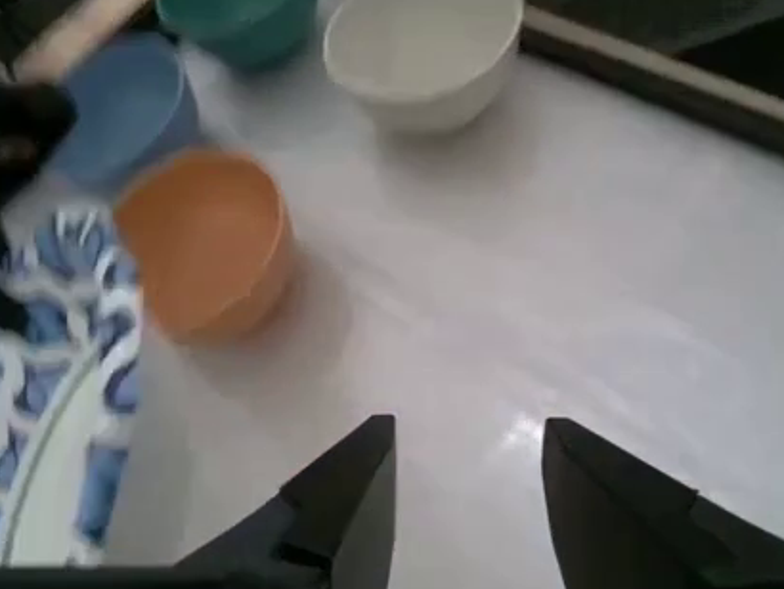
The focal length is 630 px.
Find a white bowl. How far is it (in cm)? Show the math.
Pixel: (417, 44)
Endpoints: (326, 61), (513, 61)
Size in the image = 513 - 326 = 187 px
Actual size ≈ 14.0 cm
Distance = focal length · actual size / size in the image = 630 · 14.0 / 187 = 47.2 cm
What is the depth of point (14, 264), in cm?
24.2
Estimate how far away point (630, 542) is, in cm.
7.1
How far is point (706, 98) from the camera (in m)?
0.428
